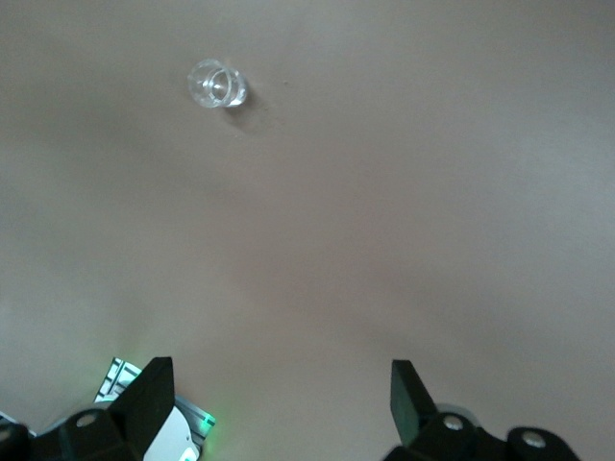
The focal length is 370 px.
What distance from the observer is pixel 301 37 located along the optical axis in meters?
0.430

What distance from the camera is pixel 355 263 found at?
492mm

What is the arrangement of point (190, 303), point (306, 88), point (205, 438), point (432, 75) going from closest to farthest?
point (432, 75) → point (306, 88) → point (190, 303) → point (205, 438)

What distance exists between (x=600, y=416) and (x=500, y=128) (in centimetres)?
40.3

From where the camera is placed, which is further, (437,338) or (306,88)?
(437,338)

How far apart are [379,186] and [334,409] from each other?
0.342 metres

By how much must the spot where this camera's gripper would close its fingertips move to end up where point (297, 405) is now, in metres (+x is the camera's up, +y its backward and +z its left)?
(-0.208, -0.406, 0.009)

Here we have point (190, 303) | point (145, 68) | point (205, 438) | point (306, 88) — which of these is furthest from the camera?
point (205, 438)

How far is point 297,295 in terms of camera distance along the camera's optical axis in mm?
520

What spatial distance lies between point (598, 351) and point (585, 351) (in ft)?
0.046

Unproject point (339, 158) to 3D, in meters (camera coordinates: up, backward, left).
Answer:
(0.090, -0.459, -0.037)

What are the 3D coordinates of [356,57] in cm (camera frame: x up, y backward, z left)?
(20.1, -42.5, -5.3)

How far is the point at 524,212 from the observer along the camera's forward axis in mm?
437

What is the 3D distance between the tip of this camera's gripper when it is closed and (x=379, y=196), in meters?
0.331

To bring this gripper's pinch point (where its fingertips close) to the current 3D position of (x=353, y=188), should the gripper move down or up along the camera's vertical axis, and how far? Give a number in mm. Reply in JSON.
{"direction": "up", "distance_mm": 114}

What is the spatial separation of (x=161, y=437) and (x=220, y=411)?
92 millimetres

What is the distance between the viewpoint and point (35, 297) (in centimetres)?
60.7

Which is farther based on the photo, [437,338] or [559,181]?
[437,338]

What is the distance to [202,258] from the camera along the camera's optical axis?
20.96 inches

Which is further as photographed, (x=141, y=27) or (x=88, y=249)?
(x=88, y=249)

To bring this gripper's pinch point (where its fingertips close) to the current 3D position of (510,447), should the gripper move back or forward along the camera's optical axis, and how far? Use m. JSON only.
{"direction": "back", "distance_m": 0.067}

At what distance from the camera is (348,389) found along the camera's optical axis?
54.5 cm

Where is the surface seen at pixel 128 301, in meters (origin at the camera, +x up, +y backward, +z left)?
(-0.108, -0.576, 0.283)

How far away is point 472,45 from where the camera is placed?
0.401 metres

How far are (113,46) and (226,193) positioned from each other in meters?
0.235

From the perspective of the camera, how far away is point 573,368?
476 mm

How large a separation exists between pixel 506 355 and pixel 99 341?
2.031 feet
